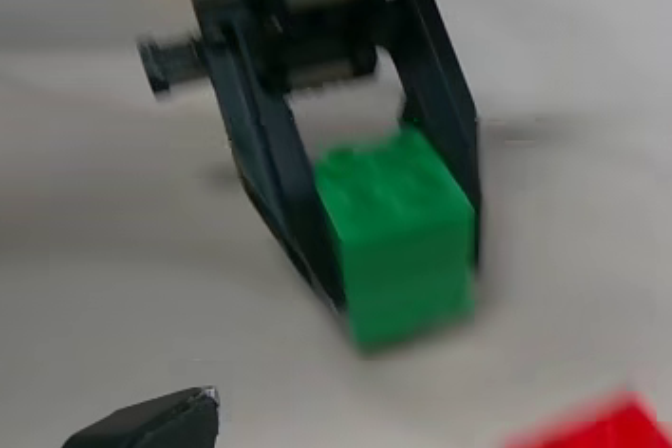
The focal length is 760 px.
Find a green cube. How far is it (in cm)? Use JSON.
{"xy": [403, 221], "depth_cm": 15.8}
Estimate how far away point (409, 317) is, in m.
0.177
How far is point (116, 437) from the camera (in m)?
0.075
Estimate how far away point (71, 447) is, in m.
0.074
